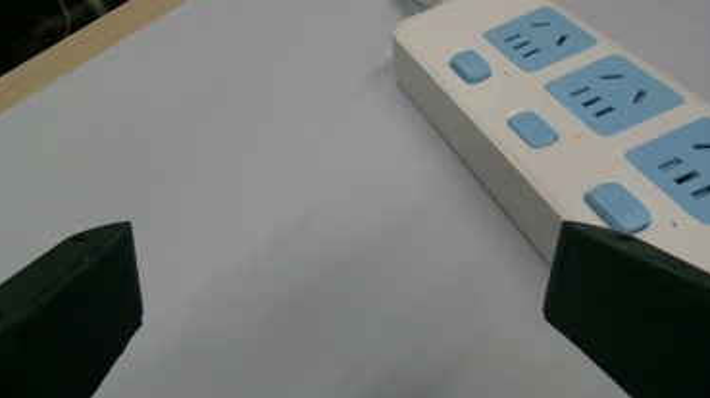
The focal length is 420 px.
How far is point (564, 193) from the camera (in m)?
0.14
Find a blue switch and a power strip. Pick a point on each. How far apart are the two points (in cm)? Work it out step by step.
Blue switch: pixel (612, 202), depth: about 13.4 cm
Power strip: pixel (585, 139), depth: about 15.0 cm
Difference across the image: about 2.4 cm
Depth difference = 15.0 - 13.4 = 1.6 cm
Distance = sqrt(difference across the image^2 + depth difference^2) = sqrt(2.4^2 + 1.6^2) = 2.9 cm
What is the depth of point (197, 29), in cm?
29.2
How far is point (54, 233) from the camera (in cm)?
22.1
